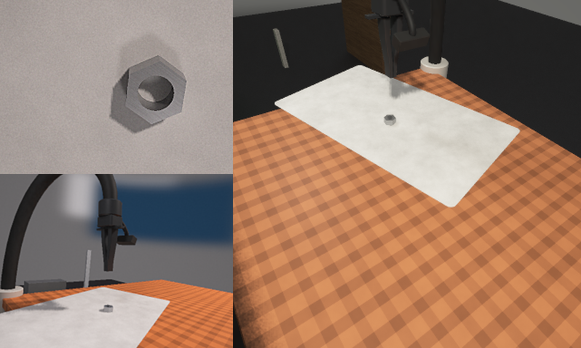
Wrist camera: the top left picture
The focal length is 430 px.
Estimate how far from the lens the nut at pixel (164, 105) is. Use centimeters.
19.7 centimeters, roughly.
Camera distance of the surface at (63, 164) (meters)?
Approximately 0.217 meters.
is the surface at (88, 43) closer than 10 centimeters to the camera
Nope
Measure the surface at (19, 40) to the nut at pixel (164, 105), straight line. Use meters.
The distance is about 0.073 meters.
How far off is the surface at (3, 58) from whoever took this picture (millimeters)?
Looks like 204 millimeters.
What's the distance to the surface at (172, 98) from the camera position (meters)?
It's 0.192 meters away.
